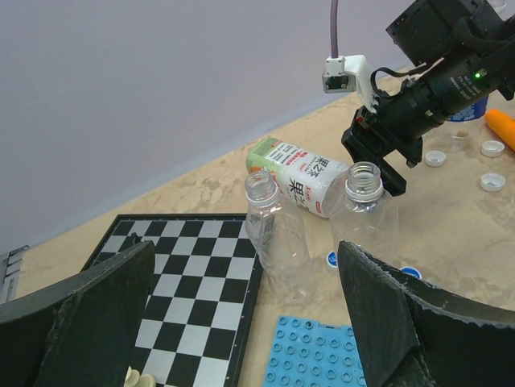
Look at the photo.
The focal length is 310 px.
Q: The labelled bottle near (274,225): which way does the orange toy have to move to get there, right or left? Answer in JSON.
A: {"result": "left"}
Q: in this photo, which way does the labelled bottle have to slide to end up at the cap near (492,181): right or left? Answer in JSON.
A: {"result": "right"}
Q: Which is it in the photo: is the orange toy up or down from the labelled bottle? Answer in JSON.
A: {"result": "up"}
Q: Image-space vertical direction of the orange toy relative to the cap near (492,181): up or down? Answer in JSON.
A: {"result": "up"}
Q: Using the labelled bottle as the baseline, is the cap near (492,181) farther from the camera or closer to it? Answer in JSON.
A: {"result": "farther"}
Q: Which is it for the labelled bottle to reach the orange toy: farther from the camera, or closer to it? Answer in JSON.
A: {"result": "farther"}
